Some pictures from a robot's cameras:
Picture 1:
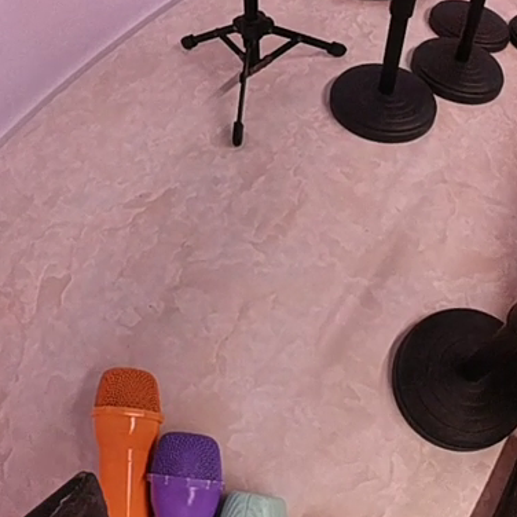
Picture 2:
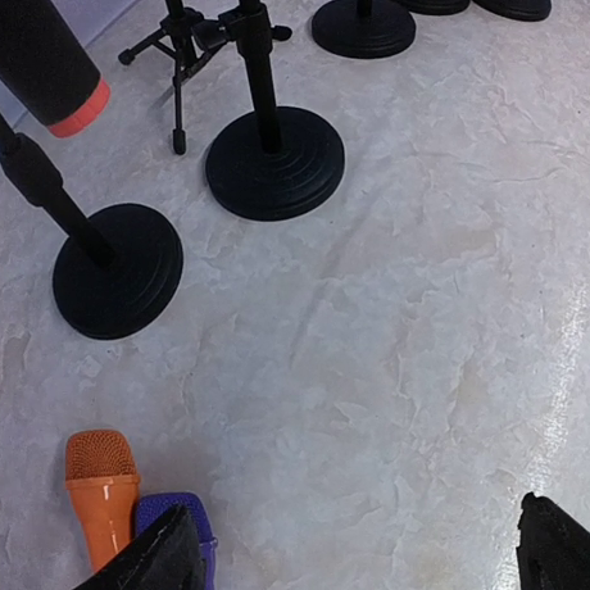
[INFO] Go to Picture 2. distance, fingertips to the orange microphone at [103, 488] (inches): 7.6
